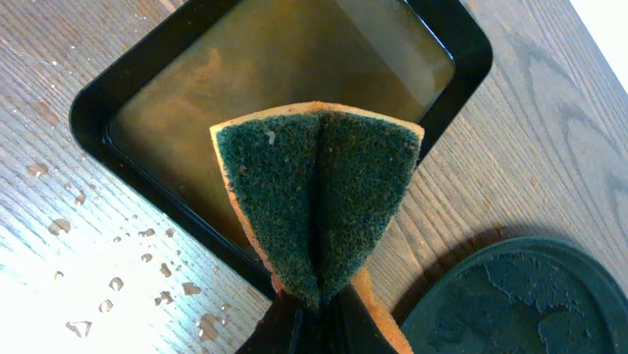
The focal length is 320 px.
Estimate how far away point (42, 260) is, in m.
0.199
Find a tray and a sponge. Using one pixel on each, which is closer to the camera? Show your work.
Tray: pixel (119, 84), depth ≈ 19.2 cm
Sponge: pixel (317, 157), depth ≈ 8.2 cm
Depths: 8.2 < 19.2
Closer: sponge
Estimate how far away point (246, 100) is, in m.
0.238
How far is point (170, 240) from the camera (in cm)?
22.2
